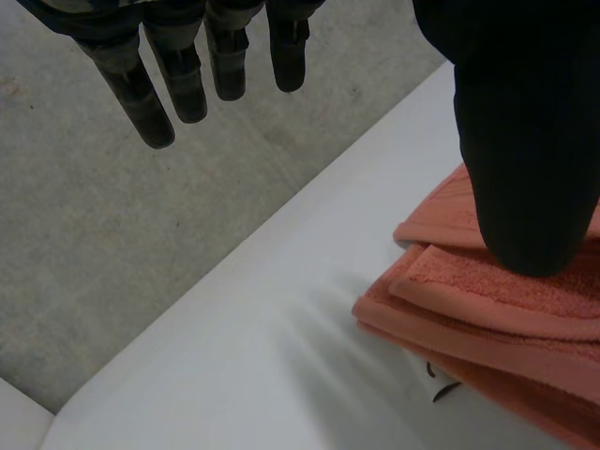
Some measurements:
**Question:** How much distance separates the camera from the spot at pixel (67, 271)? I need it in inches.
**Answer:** Depth: 23.3 inches.

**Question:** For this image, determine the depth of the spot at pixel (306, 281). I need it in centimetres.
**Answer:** I'd estimate 37.9 centimetres.

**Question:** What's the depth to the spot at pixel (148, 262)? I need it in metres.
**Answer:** The depth is 0.631 metres.

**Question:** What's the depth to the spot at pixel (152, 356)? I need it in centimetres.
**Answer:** Approximately 49.7 centimetres.

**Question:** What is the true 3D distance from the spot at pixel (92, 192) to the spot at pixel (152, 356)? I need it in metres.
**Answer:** Straight line: 0.284 metres.

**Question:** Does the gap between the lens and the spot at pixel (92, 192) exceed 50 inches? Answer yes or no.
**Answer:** No.

